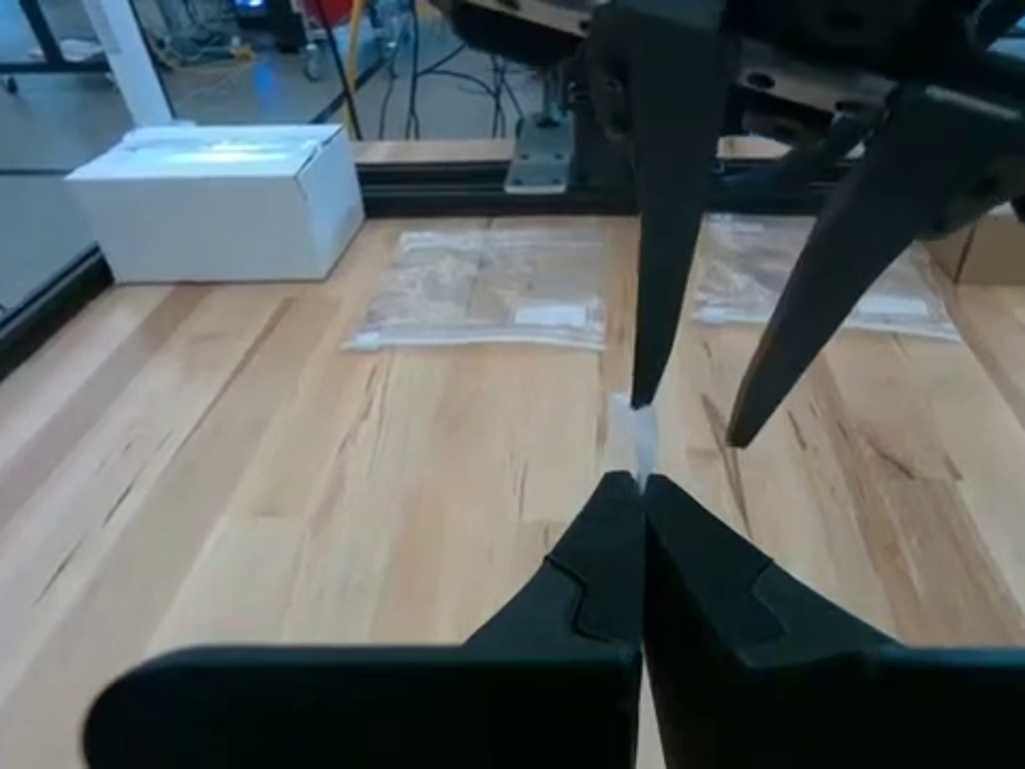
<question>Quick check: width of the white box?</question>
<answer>about 4.5 inches</answer>
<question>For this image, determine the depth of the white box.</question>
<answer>about 17.9 inches</answer>
